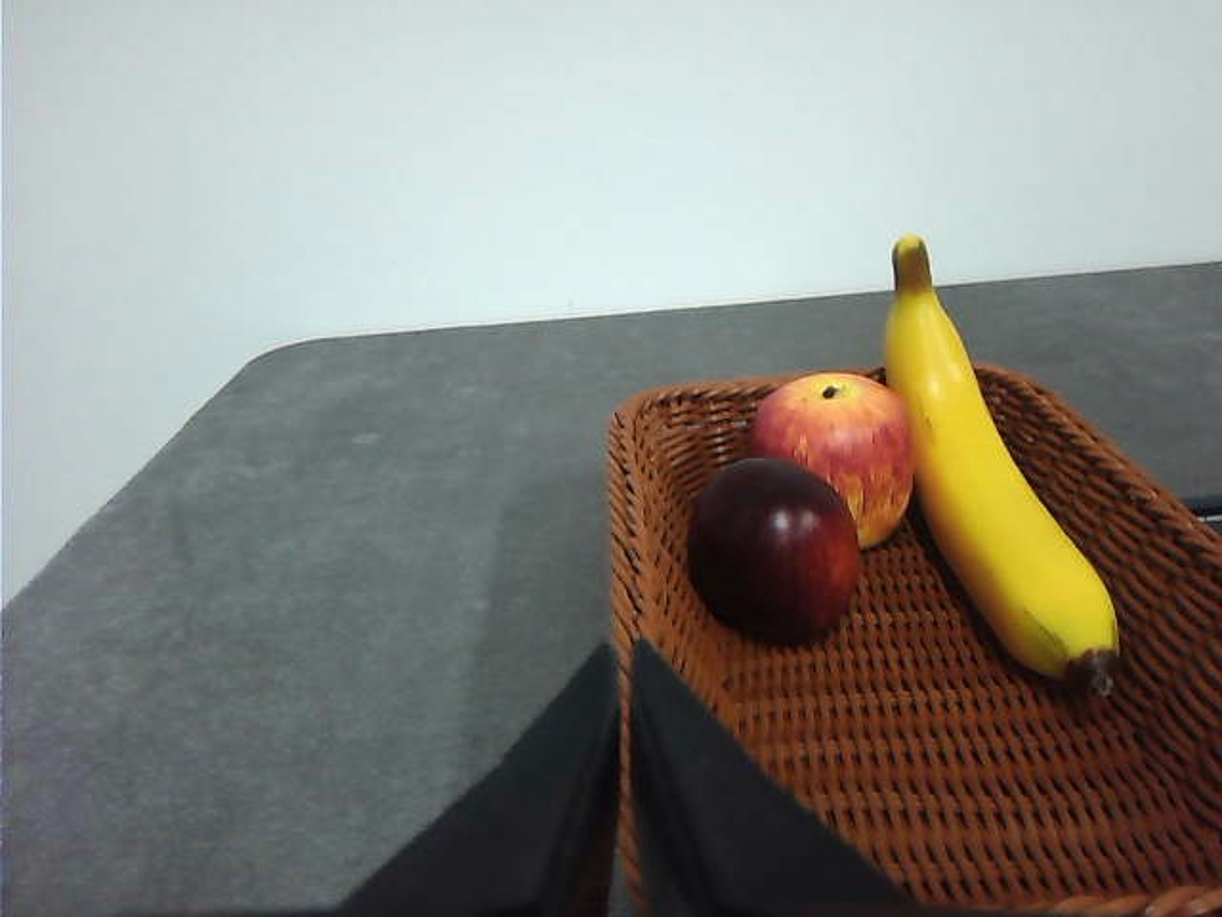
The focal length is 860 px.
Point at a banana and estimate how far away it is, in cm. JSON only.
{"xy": [1041, 597], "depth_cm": 29.1}
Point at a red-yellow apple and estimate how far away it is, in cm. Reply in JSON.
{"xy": [837, 425], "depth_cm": 35.2}
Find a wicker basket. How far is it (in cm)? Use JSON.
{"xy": [995, 788], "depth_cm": 26.7}
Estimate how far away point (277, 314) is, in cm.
71.4
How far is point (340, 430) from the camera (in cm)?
56.5
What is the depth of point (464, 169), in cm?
67.1
